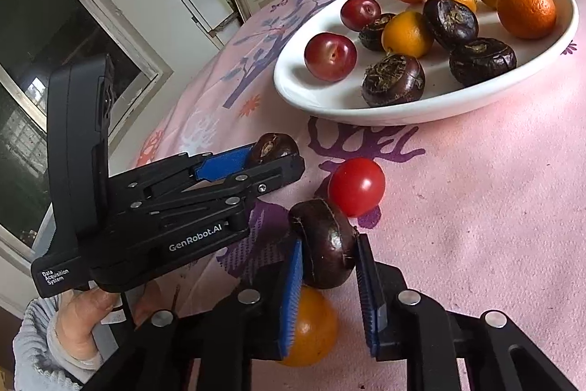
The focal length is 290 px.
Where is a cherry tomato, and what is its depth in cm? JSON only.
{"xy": [357, 181], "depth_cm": 14.0}
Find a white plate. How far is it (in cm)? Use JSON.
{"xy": [337, 101], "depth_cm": 20.8}
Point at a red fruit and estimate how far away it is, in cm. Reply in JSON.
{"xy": [360, 10], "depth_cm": 24.2}
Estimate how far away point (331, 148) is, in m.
0.20
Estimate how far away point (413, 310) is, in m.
0.07
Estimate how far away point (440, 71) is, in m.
0.18
